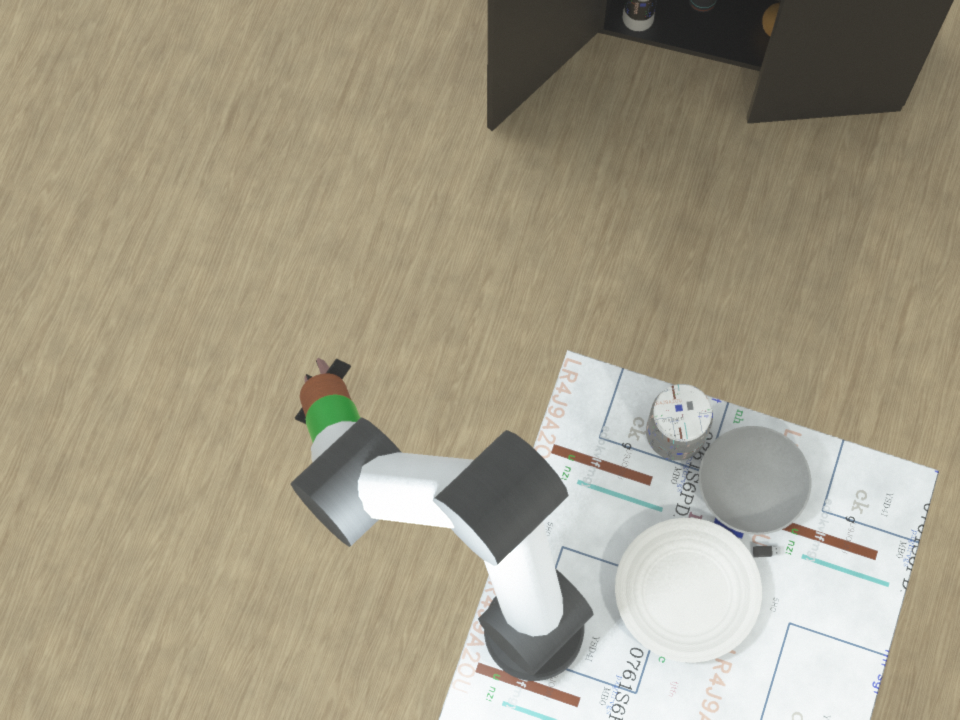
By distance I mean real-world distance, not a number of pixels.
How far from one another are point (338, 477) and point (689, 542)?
0.65 metres

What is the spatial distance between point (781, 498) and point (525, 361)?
86.8 centimetres

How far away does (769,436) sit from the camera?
2.66 m

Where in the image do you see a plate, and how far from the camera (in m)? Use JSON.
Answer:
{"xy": [688, 590], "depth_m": 2.613}

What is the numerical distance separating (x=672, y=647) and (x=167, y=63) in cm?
166.2

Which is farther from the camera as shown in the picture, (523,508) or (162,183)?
(162,183)

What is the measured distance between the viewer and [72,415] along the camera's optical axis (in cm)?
339.5

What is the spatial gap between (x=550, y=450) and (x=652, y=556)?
0.21 metres

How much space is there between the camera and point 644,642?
8.430 feet

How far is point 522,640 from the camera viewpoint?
7.999 feet

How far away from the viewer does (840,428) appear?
11.113ft

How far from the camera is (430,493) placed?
2.12 m

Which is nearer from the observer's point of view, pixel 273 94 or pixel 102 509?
pixel 102 509

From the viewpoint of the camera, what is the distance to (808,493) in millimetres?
2624

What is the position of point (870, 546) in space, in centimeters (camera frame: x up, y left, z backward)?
(-26.0, -54.5, -263.7)

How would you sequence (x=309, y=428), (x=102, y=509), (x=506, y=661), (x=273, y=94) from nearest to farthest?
(x=309, y=428)
(x=506, y=661)
(x=102, y=509)
(x=273, y=94)

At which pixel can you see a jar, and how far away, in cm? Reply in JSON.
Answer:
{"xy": [679, 422], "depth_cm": 258.8}

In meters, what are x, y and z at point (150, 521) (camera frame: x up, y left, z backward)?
(-0.285, 0.581, -3.332)

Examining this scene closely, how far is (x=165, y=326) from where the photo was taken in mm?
3450
